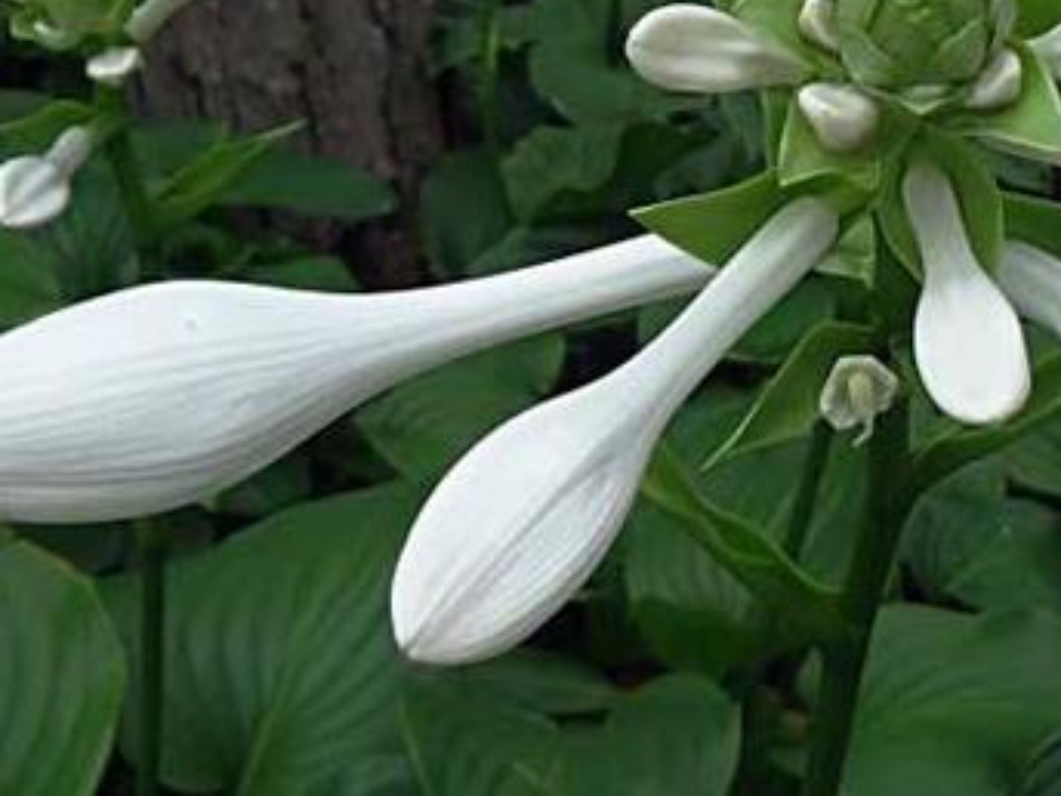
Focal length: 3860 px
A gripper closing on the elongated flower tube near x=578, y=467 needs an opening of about 0.018 m.
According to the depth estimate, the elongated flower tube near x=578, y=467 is 0.481 m from the camera.
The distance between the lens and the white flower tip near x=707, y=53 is 0.504 m.
